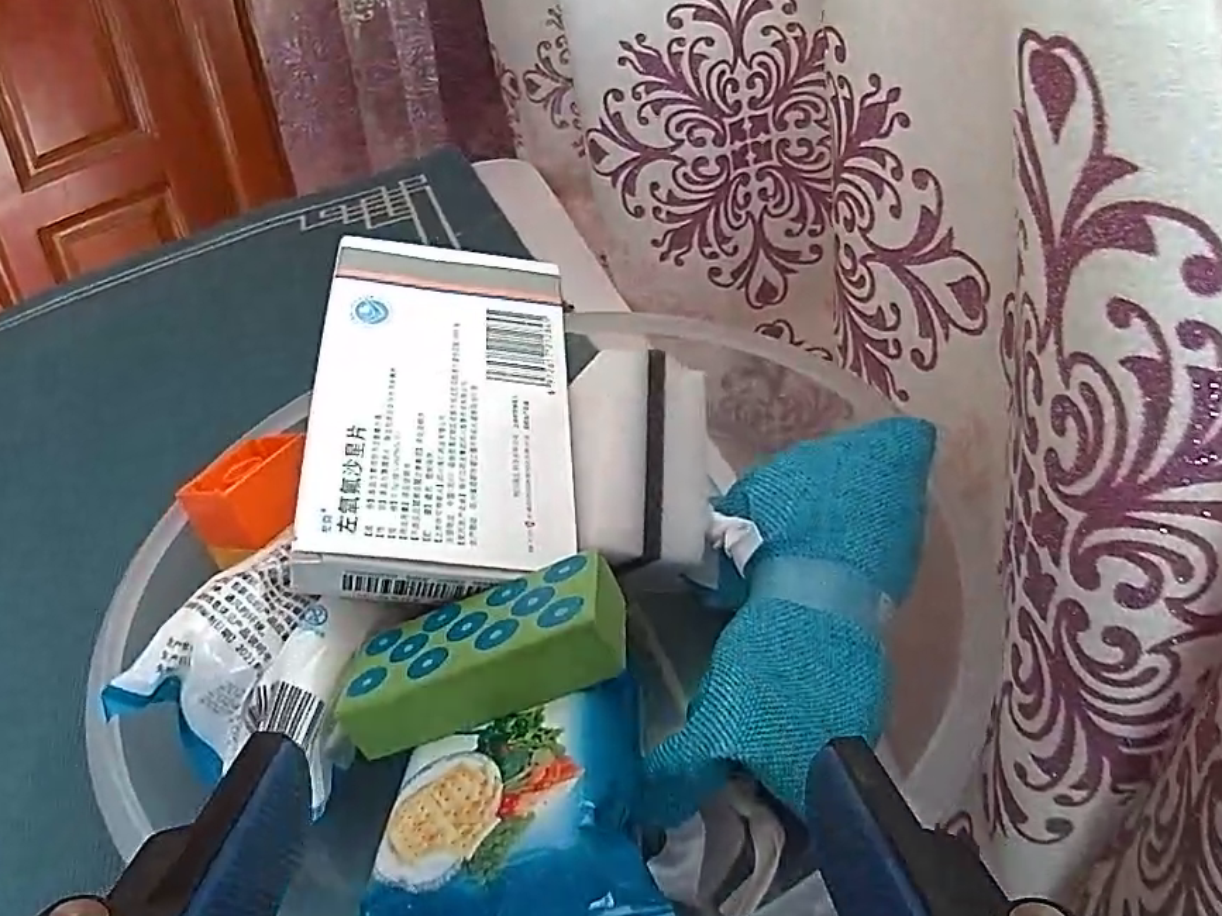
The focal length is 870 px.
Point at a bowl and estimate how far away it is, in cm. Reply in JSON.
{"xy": [774, 396], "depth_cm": 25.8}
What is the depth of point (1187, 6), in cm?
5.8
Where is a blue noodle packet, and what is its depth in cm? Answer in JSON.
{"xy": [508, 854], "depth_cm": 13.2}
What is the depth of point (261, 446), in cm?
24.1
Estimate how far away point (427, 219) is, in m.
0.47
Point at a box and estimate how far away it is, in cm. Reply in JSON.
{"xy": [437, 467], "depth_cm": 19.6}
